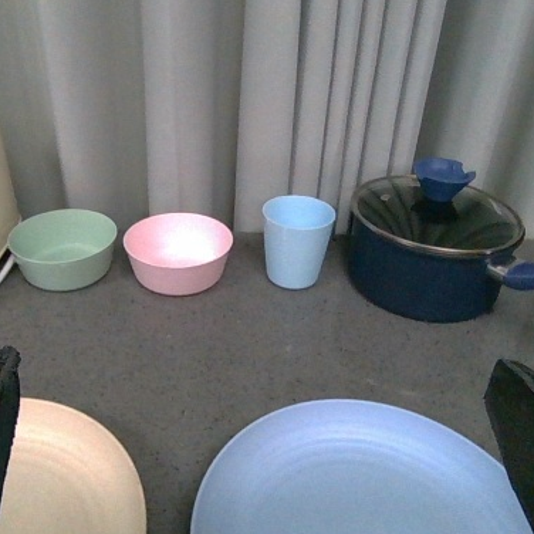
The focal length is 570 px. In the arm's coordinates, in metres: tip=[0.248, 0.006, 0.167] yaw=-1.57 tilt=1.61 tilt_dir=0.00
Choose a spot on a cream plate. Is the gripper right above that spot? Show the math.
Cream plate: at (70, 526)
Going straight down, the gripper lands: below the picture
Offset right in the picture ≈ -0.100 m
Offset up in the picture ≈ 0.157 m
Picture right, in the arm's axes = (cos(yaw), sin(yaw)) = (cos(-1.57), sin(-1.57)) = (0.001, -1.000)
Picture up, in the arm's axes = (-sin(yaw), cos(yaw)) = (1.000, 0.001)
Move = offset right * picture right + offset up * picture up = -0.100 * (0.001, -1.000) + 0.157 * (1.000, 0.001) = (0.157, 0.100) m
Target = tip + move = (0.248, 0.006) + (0.157, 0.100) = (0.405, 0.106) m
Length of the move = sqrt(0.157^2 + 0.100^2) = 0.186 m
Lined up (within 0.02 m)? 0.186 >= 0.02, so no
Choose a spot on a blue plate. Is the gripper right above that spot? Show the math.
Blue plate: at (330, 490)
Going straight down, the gripper lands: below the picture
Offset right in the picture ≈ 0.073 m
Offset up in the picture ≈ 0.189 m
Picture right, in the arm's axes = (cos(yaw), sin(yaw)) = (cos(-1.57), sin(-1.57)) = (0.001, -1.000)
Picture up, in the arm's axes = (-sin(yaw), cos(yaw)) = (1.000, 0.001)
Move = offset right * picture right + offset up * picture up = 0.073 * (0.001, -1.000) + 0.189 * (1.000, 0.001) = (0.189, -0.073) m
Target = tip + move = (0.248, 0.006) + (0.189, -0.073) = (0.437, -0.067) m
Length of the move = sqrt(0.189^2 + (-0.073)^2) = 0.203 m
Lined up (within 0.02 m)? 0.203 >= 0.02, so no
